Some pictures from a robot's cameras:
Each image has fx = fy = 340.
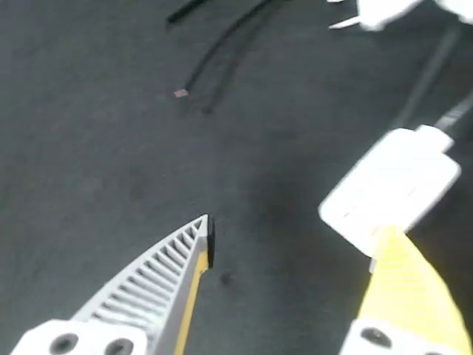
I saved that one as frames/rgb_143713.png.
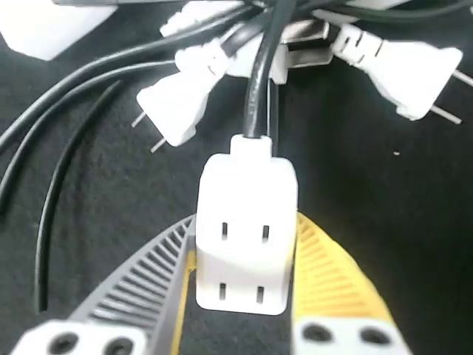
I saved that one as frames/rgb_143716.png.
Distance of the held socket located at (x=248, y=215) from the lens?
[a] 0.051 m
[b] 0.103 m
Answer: [b] 0.103 m
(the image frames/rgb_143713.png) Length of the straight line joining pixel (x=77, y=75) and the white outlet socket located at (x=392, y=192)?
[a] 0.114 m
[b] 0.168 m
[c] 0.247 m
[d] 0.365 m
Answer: [b] 0.168 m
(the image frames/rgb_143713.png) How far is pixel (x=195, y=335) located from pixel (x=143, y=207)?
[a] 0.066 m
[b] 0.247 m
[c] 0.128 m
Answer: [a] 0.066 m
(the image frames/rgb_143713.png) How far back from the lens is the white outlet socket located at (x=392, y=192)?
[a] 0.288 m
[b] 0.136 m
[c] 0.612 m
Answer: [b] 0.136 m
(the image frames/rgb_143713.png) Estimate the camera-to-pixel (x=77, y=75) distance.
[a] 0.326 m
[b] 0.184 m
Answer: [b] 0.184 m
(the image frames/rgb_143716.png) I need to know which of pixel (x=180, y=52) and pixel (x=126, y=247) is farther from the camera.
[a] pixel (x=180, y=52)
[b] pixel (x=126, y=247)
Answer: [b] pixel (x=126, y=247)
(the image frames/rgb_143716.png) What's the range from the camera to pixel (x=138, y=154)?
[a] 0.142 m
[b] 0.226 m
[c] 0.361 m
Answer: [a] 0.142 m
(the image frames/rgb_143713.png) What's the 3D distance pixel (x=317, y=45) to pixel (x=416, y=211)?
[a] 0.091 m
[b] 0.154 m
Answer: [a] 0.091 m
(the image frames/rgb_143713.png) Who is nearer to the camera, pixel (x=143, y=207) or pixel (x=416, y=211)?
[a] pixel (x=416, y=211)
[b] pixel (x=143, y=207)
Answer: [a] pixel (x=416, y=211)
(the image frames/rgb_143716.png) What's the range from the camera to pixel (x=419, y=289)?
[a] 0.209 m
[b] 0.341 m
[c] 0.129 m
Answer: [c] 0.129 m
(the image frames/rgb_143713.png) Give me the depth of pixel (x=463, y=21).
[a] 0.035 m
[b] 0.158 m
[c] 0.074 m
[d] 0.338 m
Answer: [b] 0.158 m
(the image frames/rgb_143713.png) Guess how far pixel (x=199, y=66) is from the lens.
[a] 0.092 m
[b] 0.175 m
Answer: [b] 0.175 m
